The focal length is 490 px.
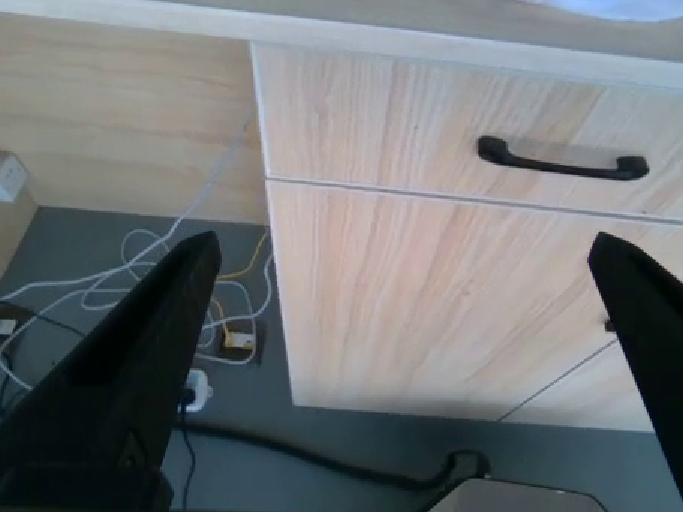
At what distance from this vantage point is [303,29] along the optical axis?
0.297 meters

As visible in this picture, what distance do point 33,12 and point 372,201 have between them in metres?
0.257

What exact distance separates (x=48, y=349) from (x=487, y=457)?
0.930 metres

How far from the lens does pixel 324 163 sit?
0.397 meters

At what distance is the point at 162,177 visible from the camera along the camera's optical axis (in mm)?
1116

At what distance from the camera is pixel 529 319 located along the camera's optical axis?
608 mm

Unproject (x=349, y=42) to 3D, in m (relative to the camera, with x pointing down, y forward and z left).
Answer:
(-0.127, 0.301, -0.005)

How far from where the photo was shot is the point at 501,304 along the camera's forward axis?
0.581 meters

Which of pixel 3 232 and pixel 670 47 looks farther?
pixel 3 232

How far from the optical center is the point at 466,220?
17.55 inches

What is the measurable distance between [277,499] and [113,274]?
60.0cm

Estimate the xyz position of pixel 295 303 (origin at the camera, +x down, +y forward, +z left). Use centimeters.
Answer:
(5.7, 60.9, 5.4)

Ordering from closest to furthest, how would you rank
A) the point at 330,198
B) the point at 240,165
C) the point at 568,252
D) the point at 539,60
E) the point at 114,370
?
the point at 114,370, the point at 539,60, the point at 330,198, the point at 568,252, the point at 240,165

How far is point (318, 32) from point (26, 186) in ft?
3.615

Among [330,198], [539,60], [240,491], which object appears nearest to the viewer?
[539,60]

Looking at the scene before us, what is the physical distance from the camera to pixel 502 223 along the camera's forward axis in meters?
0.444

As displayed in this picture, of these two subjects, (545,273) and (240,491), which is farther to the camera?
(240,491)

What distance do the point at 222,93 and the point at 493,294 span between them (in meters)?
0.618

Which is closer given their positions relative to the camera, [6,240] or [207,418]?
[207,418]

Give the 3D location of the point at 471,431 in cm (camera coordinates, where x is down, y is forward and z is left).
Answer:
(37.1, 104.2, -27.4)

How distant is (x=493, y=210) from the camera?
1.411ft

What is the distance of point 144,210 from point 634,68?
112.1 cm

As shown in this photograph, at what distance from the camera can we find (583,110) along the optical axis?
0.331 meters
